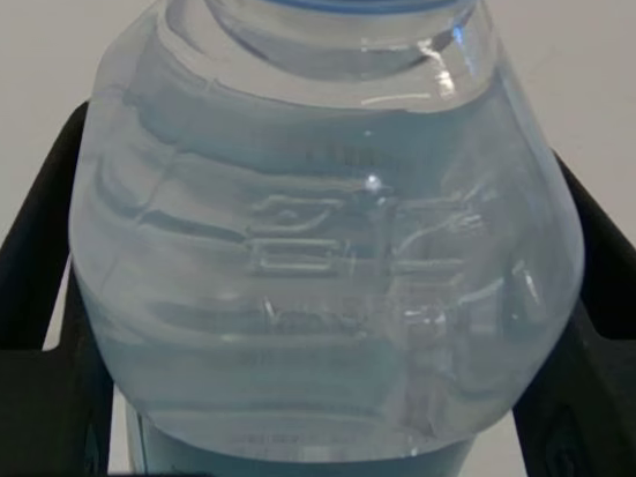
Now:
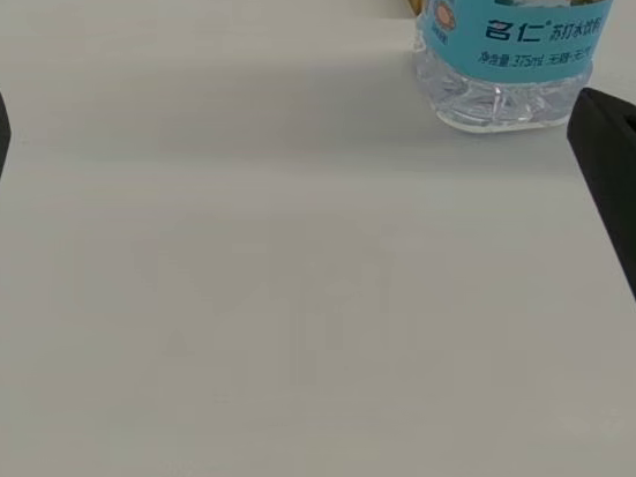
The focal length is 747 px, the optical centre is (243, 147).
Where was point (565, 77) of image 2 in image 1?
out of view
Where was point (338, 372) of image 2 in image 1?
out of view
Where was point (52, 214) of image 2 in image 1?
out of view
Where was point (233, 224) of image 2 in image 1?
out of view
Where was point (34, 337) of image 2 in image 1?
out of view
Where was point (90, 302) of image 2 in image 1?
out of view
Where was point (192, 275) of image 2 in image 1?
out of view
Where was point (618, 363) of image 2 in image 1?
out of view
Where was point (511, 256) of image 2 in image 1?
out of view
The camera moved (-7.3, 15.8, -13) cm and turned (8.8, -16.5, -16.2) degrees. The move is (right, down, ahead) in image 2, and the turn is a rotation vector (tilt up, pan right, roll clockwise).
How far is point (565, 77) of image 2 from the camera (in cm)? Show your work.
Same point in image 1: out of view, so can't triangulate
Estimated depth ≈ 26.4 cm
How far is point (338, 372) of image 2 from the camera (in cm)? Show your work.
Same point in image 1: out of view, so can't triangulate
Estimated depth ≈ 20.2 cm
